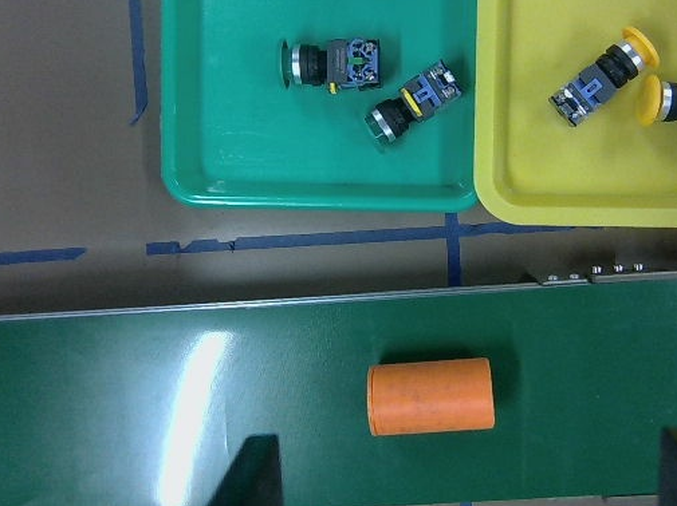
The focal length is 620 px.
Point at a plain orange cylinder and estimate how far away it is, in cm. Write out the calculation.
Pixel: (424, 395)
Edges: (368, 401), (492, 392)
Size in the image = √((492 - 368)² + (401 - 392)²) = 124 px
True size ≈ 8.2 cm
Depth = focal length × true size / size in the image = 620 × 8.2 / 124 = 41.0 cm
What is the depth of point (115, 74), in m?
0.502
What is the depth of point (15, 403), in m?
0.444
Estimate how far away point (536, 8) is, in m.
0.486
